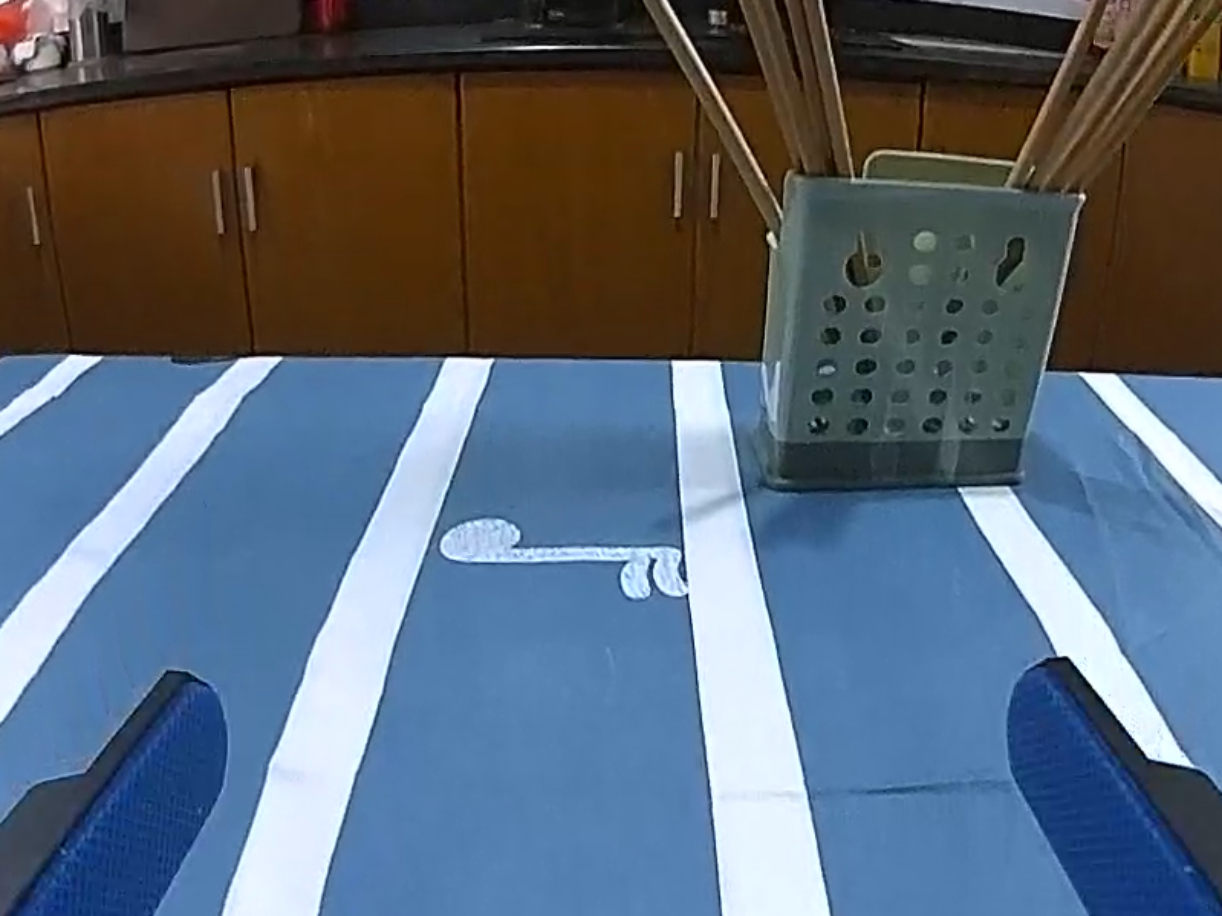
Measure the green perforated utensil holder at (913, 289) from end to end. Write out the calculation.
Real span ~ 15.6 cm
Opposite edges: (907, 483), (931, 155)
Span in pixels = sqrt((931 - 907)**2 + (483 - 155)**2) = 329 px
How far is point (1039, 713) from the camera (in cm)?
10.3
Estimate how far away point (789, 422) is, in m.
0.416
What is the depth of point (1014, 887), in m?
0.220
